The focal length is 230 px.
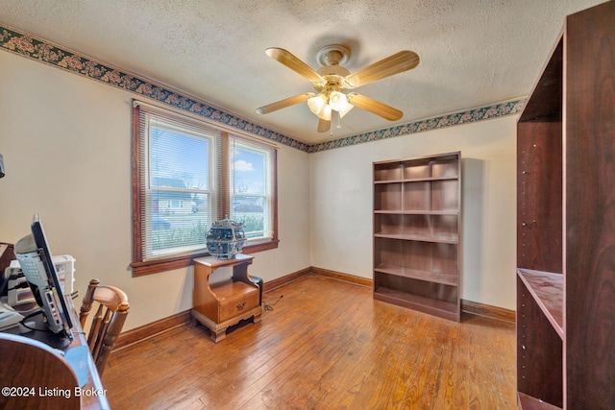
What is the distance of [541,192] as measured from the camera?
122cm

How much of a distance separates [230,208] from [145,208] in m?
0.92

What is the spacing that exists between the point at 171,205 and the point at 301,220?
215 cm

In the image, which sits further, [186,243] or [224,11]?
[186,243]

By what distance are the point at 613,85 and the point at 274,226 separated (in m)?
3.25

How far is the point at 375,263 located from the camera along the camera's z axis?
313 centimetres

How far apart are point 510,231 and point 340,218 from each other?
7.10ft

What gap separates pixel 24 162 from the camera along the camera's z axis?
1584 millimetres

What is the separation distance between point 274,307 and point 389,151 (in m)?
2.69

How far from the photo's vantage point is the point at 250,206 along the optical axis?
322cm

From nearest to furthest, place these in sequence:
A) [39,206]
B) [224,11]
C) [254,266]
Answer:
1. [224,11]
2. [39,206]
3. [254,266]

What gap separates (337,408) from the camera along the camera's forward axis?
144cm

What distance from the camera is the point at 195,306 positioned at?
7.96 feet

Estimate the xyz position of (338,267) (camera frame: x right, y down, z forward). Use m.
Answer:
(0.54, 1.07, 3.87)

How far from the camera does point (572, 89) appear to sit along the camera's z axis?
2.03 ft

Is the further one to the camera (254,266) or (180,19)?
(254,266)

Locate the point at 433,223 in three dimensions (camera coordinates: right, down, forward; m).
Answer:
(1.65, 0.24, 2.94)

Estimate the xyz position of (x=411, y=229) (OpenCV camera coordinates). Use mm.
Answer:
(1430, 329, 3088)

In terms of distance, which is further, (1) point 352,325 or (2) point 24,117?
(1) point 352,325

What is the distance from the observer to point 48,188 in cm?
167

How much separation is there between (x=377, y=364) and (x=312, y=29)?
2573 mm

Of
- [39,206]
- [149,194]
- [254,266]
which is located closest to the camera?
[39,206]

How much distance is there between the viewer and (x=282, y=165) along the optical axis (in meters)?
3.65
